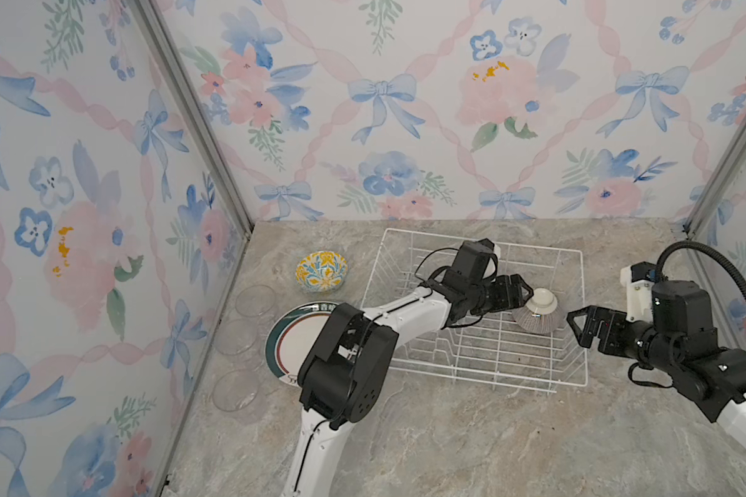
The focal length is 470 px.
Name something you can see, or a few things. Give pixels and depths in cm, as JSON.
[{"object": "clear glass", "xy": [254, 301], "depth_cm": 106.3}, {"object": "clear glass", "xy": [475, 374], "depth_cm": 87.2}]
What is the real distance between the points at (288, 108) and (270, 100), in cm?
3.9
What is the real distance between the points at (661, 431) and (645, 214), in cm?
58.7
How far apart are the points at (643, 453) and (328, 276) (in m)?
0.76
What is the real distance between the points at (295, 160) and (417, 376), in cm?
58.4
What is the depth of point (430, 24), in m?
0.88
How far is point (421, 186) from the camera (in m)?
1.17
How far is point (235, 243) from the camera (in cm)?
122.5
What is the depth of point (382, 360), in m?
0.57
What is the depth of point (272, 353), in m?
0.94
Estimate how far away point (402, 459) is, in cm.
85.9
